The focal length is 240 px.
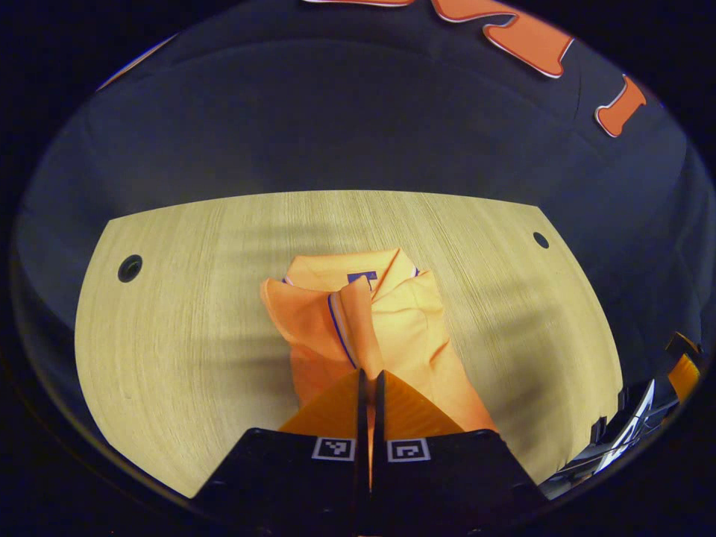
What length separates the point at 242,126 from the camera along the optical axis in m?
0.265

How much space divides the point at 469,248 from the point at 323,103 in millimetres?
370

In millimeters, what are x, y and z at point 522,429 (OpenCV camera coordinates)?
(242, 274, 211)

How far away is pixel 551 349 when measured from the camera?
29.5 cm

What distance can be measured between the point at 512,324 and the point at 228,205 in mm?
546

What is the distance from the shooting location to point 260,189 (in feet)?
1.303

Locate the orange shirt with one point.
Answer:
(371,329)

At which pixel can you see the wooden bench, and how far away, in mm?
(192, 312), 261 mm

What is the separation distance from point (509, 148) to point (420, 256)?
31.8 centimetres

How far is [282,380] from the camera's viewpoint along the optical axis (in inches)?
9.29

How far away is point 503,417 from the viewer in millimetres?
224

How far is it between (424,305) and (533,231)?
429 mm

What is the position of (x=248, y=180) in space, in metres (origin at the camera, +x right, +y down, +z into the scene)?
(-0.197, -0.180, 0.370)

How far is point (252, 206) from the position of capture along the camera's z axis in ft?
1.267

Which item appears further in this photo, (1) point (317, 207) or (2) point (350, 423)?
(1) point (317, 207)

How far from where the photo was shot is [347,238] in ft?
1.224

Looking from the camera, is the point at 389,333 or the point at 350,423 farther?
the point at 389,333

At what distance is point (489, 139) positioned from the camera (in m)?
0.328

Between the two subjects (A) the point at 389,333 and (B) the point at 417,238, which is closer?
(A) the point at 389,333
